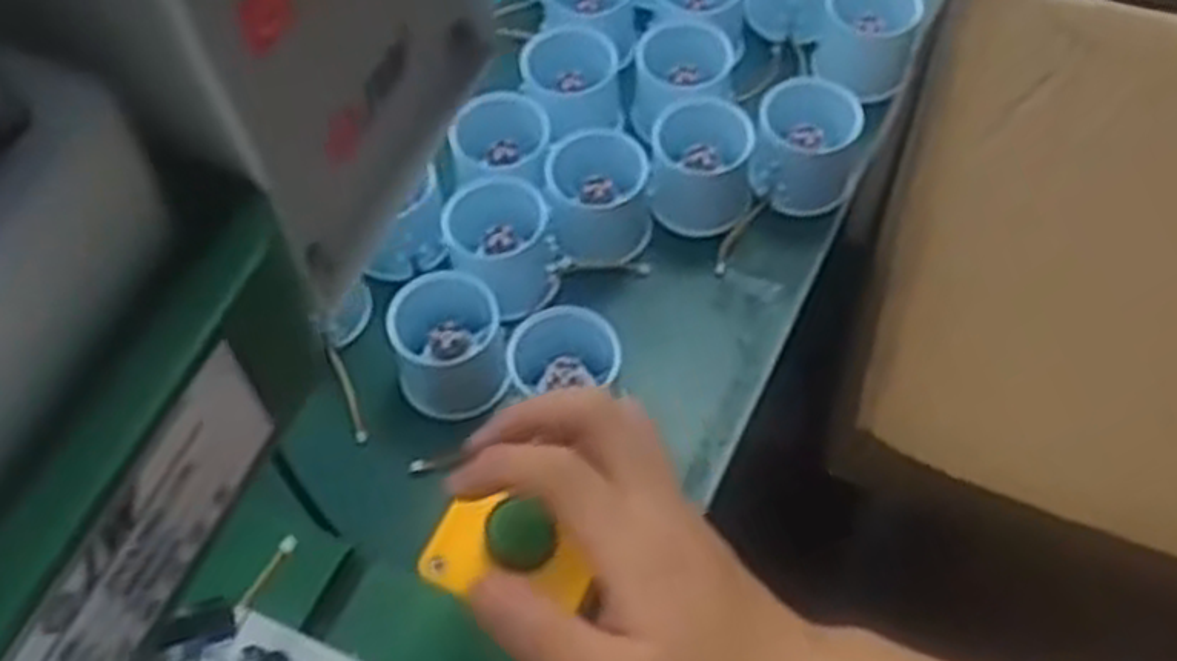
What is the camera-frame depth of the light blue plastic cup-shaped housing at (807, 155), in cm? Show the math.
Edges: (807, 75), (807, 216)
True size across the line of sight ≈ 7.4 cm
Apparent size = 216 − 75 = 141 px
Focal length ≈ 1170 px
Distance = focal length × true size / apparent size = 1170 × 7.4 / 141 = 61.4 cm
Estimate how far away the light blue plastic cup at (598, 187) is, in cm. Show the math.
Edges: (597, 128), (597, 263)
True size across the line of sight ≈ 7.0 cm
Apparent size = 263 − 128 = 135 px
Distance = focal length × true size / apparent size = 1170 × 7.0 / 135 = 60.7 cm
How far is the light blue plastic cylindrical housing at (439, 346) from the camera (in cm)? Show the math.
Edges: (447, 269), (447, 421)
True size across the line of sight ≈ 7.2 cm
Apparent size = 421 − 269 = 152 px
Distance = focal length × true size / apparent size = 1170 × 7.2 / 152 = 55.4 cm
